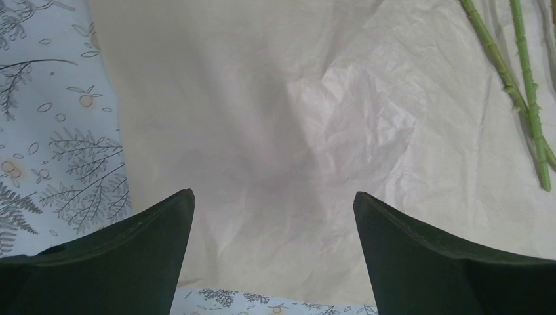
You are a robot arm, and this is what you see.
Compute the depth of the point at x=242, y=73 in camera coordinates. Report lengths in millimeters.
190
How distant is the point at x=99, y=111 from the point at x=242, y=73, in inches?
4
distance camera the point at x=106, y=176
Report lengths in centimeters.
20
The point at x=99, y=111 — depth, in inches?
8
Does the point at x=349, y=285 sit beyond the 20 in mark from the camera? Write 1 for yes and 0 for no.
0
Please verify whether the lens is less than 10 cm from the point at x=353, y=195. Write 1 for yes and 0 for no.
0
